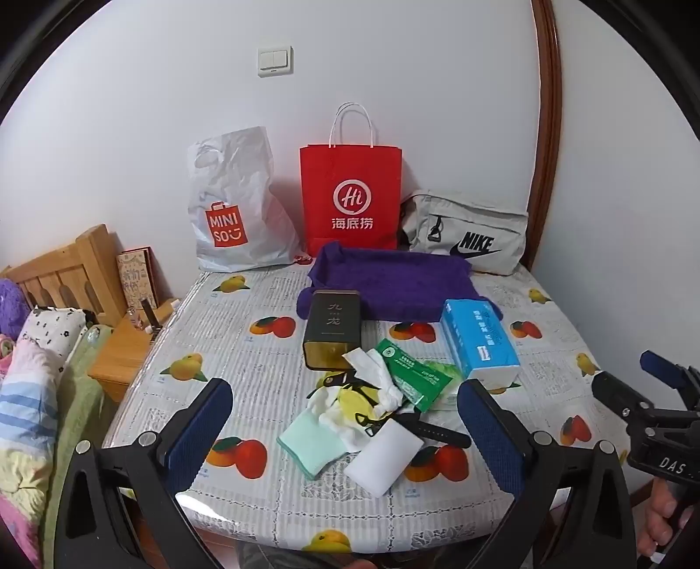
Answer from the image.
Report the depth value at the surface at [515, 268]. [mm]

675

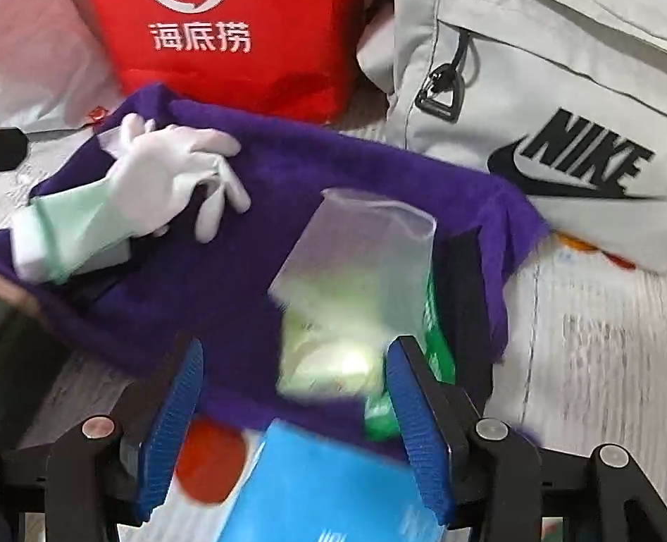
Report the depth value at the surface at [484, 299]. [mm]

244

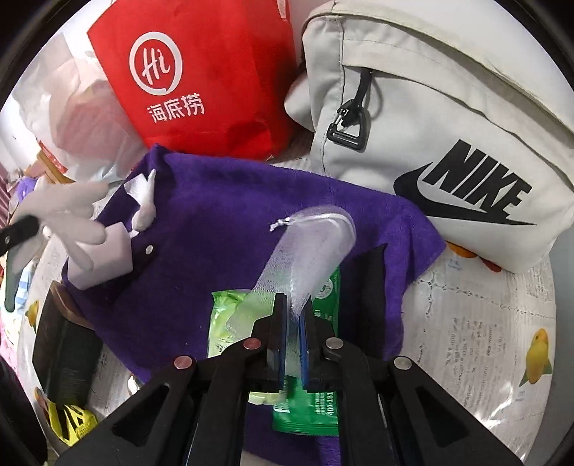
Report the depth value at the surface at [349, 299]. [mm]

153

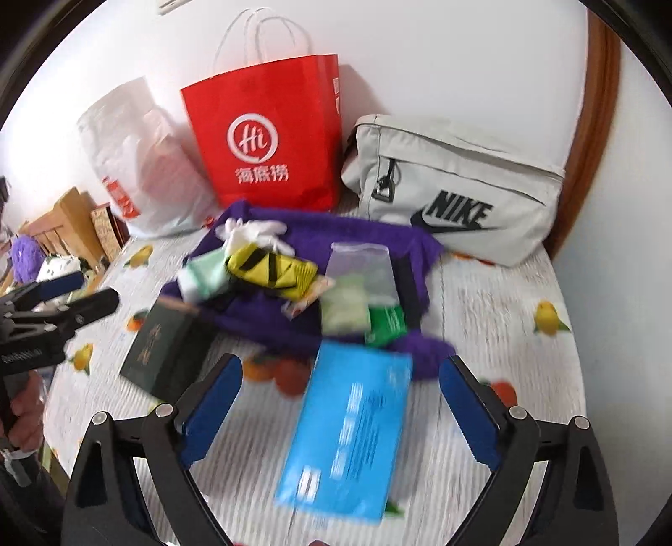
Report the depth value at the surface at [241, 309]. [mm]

327

